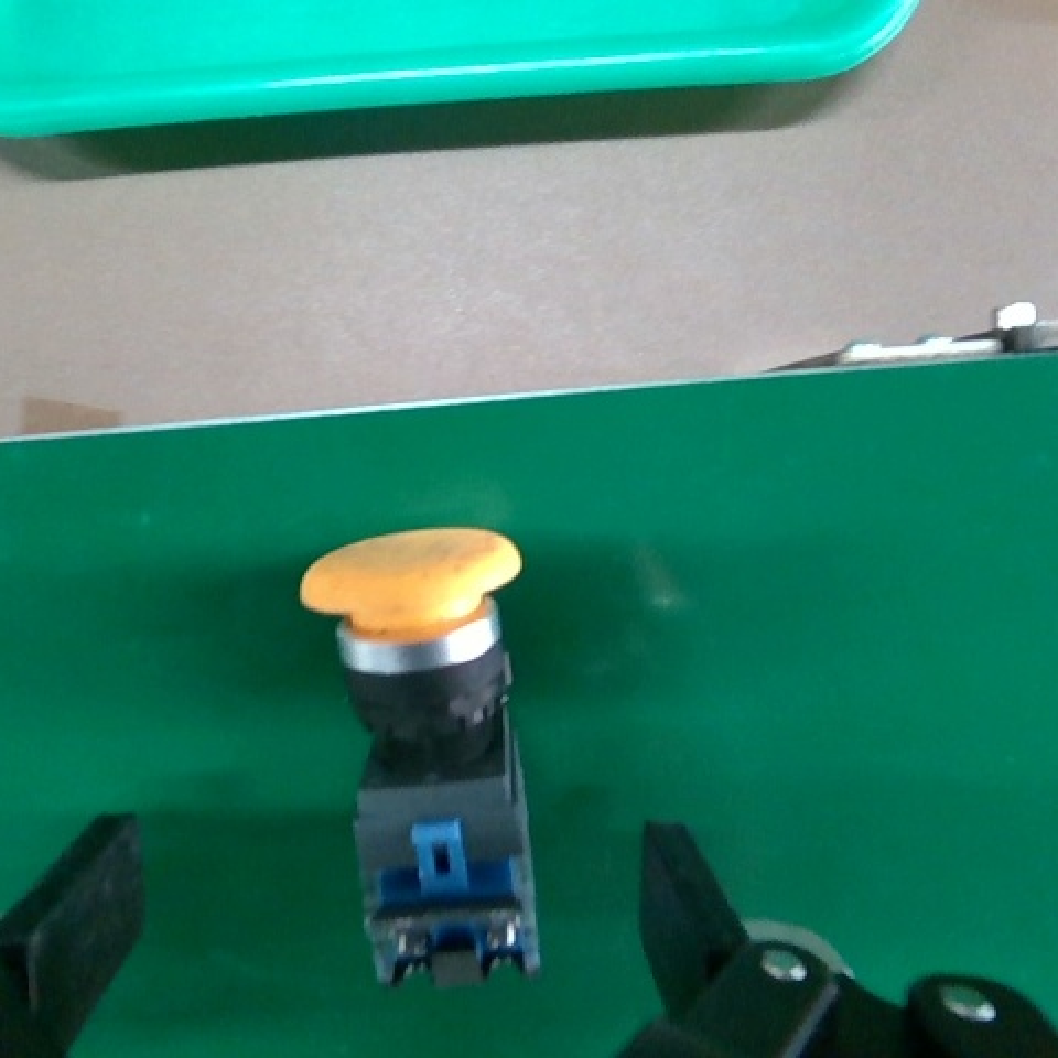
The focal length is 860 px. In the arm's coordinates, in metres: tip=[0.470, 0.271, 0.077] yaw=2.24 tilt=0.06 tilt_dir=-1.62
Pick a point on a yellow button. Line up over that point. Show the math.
Yellow button: at (413, 585)
Going straight down, the gripper lands at: (399, 843)
Offset right in the picture ~ 0.005 m
Offset up in the picture ~ 0.053 m
Picture right, in the arm's axes = (cos(yaw), sin(yaw)) = (cos(2.24), sin(2.24)) = (-0.620, 0.784)
Picture up, in the arm's axes = (-sin(yaw), cos(yaw)) = (-0.784, -0.620)
Move = offset right * picture right + offset up * picture up = 0.005 * (-0.620, 0.784) + 0.053 * (-0.784, -0.620) = (-0.045, -0.029) m
Goal = tip + move = (0.470, 0.271) + (-0.045, -0.029) = (0.425, 0.242) m
Distance to move = sqrt((-0.045)**2 + (-0.029)**2) = 0.054 m
Lined up to begin with (within 0.02 m)? 0.054 >= 0.02, so no
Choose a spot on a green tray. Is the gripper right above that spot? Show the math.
Green tray: at (16, 67)
Going straight down, the gripper lands at: (399, 843)
Offset right in the picture ~ -0.107 m
Offset up in the picture ~ 0.180 m
Picture right, in the arm's axes = (cos(yaw), sin(yaw)) = (cos(2.24), sin(2.24)) = (-0.620, 0.784)
Picture up, in the arm's axes = (-sin(yaw), cos(yaw)) = (-0.784, -0.620)
Move = offset right * picture right + offset up * picture up = -0.107 * (-0.620, 0.784) + 0.180 * (-0.784, -0.620) = (-0.075, -0.195) m
Goal = tip + move = (0.470, 0.271) + (-0.075, -0.195) = (0.395, 0.076) m
Distance to move = sqrt((-0.075)**2 + (-0.195)**2) = 0.209 m
Lined up (within 0.02 m)? 0.209 >= 0.02, so no
